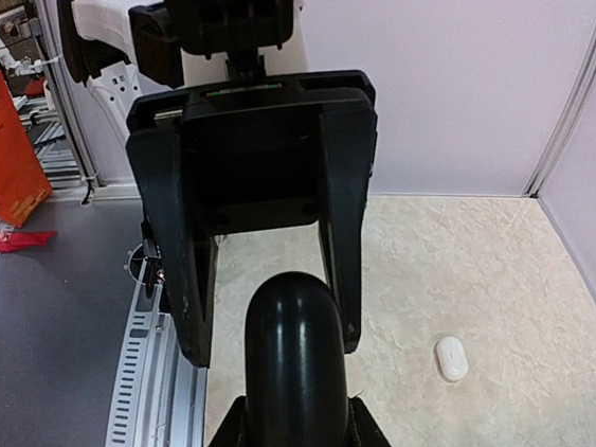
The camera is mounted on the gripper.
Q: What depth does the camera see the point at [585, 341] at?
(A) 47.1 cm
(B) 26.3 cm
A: (A) 47.1 cm
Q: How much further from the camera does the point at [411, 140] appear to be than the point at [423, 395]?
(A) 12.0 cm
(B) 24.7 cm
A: (B) 24.7 cm
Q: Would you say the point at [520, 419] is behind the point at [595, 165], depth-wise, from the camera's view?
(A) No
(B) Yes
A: (A) No
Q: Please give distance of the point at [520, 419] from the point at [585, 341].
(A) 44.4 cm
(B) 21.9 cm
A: (B) 21.9 cm
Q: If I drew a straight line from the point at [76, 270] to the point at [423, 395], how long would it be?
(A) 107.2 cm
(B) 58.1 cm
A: (B) 58.1 cm
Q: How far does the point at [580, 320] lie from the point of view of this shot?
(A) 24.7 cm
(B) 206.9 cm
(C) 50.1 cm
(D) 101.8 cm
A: (C) 50.1 cm
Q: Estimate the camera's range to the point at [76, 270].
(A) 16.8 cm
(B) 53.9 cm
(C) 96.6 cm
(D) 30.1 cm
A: (B) 53.9 cm
